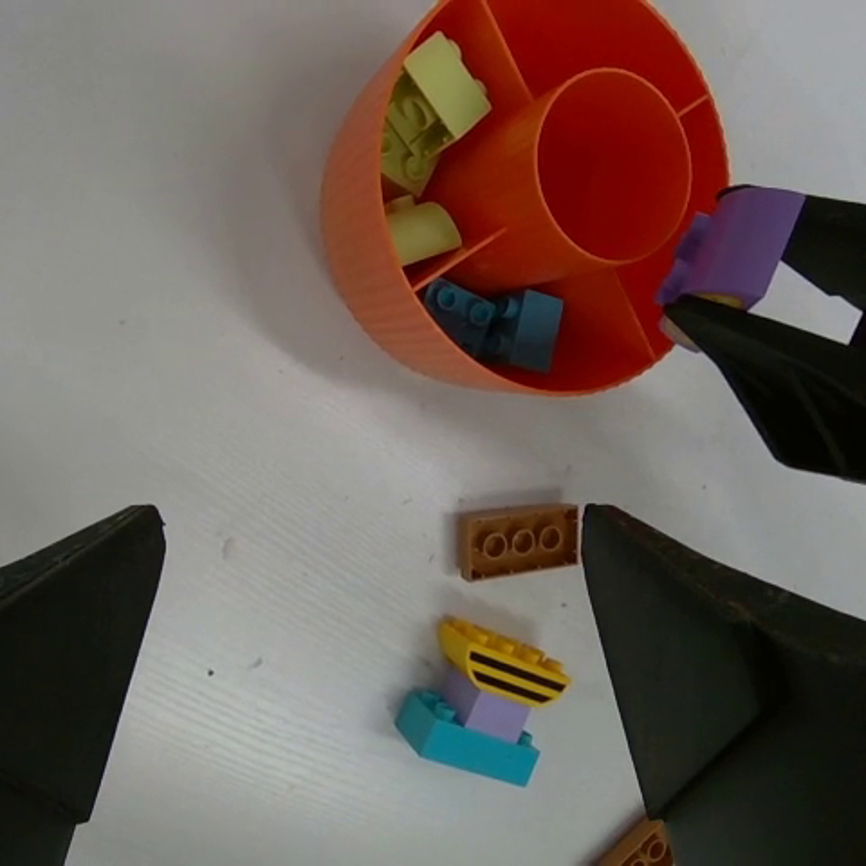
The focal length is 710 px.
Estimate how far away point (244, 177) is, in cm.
29.8
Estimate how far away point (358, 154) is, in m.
0.24
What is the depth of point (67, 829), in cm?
11.0
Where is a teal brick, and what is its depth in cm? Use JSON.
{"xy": [428, 722], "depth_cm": 32.7}
